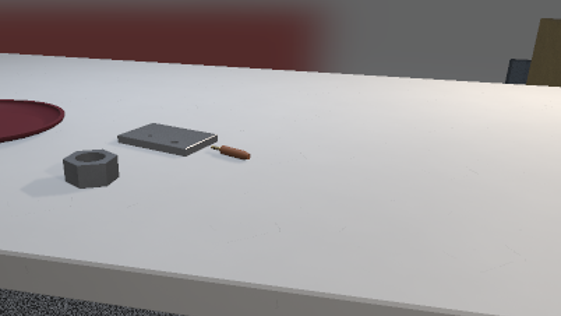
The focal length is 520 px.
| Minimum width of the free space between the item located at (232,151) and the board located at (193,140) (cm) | 1.2 centimetres |
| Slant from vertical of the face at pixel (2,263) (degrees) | 0 degrees |
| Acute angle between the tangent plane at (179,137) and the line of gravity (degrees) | 89 degrees |
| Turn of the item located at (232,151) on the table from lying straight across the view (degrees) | 34 degrees |
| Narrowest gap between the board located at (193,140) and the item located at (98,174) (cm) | 7.0 centimetres |
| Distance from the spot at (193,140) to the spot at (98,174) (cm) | 12.8 centimetres |
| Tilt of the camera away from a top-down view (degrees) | 71 degrees |
